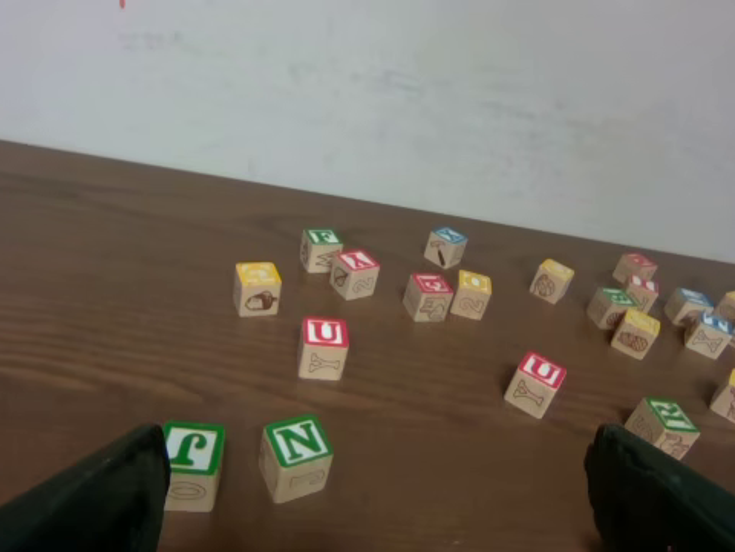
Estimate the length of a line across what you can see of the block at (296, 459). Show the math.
Actual size: about 4.1 cm
Edges: (284, 421), (308, 494)
Apparent size = sqrt((308 - 284)^2 + (494 - 421)^2) = 77 px
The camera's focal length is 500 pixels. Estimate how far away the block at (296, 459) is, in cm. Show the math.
Distance = focal length * actual size / apparent size = 500 * 4.1 / 77 = 26.6 cm
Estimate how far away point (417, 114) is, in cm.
57.6
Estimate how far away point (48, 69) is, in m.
0.52
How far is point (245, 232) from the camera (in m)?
0.49
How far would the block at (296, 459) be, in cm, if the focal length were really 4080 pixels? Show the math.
Distance = focal length * actual size / apparent size = 4080 * 4.1 / 77 = 217.2 cm
